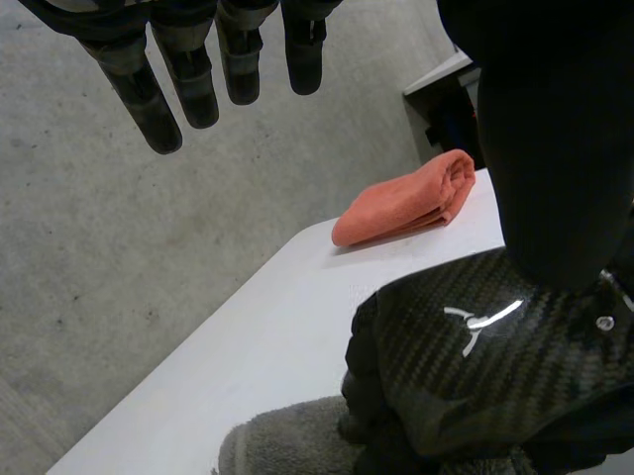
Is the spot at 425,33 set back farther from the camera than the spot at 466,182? Yes.
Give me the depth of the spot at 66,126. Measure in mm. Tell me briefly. Approximately 623 mm.
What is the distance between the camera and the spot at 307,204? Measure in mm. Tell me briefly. About 1043 mm.
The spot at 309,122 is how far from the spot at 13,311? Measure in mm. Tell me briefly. approx 841 mm
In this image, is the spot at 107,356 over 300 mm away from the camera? Yes.
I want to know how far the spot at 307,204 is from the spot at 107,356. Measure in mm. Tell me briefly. approx 603 mm
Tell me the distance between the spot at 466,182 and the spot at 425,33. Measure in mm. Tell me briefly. Around 1826 mm.
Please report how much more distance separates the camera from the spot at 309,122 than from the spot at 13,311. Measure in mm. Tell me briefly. by 602 mm
